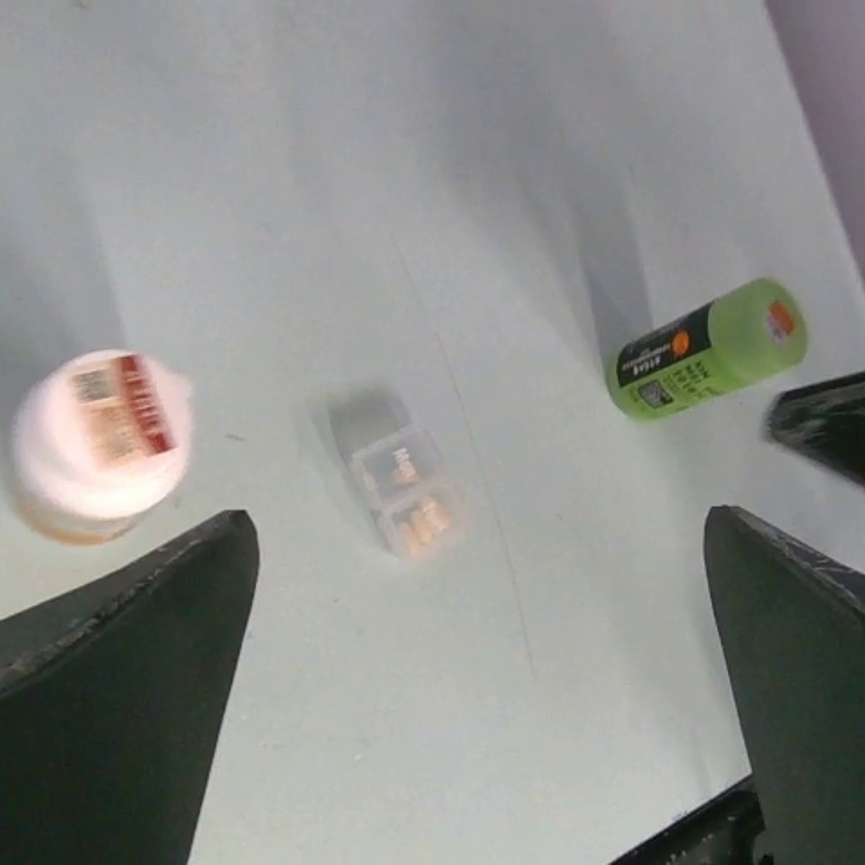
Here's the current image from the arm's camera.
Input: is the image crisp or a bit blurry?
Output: a bit blurry
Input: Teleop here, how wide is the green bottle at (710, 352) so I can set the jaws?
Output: It measures about 4.6 centimeters.
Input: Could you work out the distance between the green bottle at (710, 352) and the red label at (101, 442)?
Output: Best guess: 29.7 centimeters.
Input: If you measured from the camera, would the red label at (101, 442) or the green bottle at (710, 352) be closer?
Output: the red label
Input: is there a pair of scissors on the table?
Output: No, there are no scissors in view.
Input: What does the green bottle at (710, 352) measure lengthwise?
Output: Somewhere around 11.5 centimeters.
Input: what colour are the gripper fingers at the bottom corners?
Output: black or very dark grey
